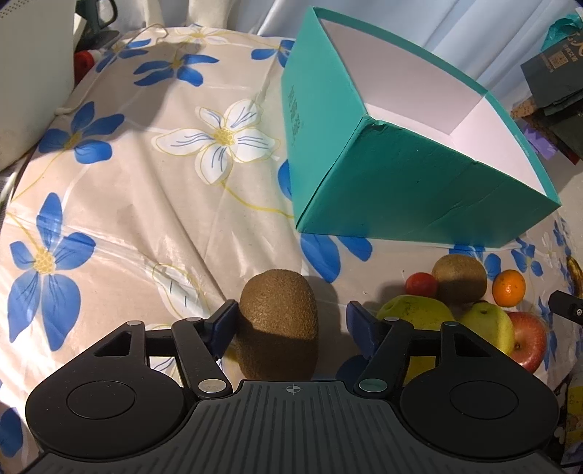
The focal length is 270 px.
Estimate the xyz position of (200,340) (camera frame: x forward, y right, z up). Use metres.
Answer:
(0.083, -0.031, -0.033)

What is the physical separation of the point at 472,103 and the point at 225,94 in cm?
34.5

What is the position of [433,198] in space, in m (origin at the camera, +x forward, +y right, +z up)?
(0.166, 0.096, 0.028)

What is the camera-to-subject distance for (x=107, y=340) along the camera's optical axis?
74mm

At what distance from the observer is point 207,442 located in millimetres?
41

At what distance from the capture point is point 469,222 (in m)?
0.204

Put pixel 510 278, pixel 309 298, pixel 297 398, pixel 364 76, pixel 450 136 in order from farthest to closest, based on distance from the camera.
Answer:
1. pixel 450 136
2. pixel 364 76
3. pixel 510 278
4. pixel 309 298
5. pixel 297 398

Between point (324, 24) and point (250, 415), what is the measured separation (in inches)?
12.44

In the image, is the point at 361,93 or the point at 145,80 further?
the point at 361,93

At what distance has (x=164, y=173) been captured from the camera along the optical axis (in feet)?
0.627

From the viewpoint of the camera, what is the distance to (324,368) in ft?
0.530

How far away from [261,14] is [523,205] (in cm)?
43.9

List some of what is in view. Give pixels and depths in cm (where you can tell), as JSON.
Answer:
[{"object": "empty teal box", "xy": [412, 190], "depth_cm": 15.6}, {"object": "brown kiwi", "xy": [279, 321], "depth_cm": 13.2}, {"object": "white appliance", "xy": [33, 73]}]

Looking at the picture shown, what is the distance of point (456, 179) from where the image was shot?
0.146m

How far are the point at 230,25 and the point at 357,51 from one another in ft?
0.752

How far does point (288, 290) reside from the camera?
0.462 feet

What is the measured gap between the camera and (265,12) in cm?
31.6

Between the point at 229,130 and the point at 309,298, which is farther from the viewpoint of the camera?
the point at 229,130
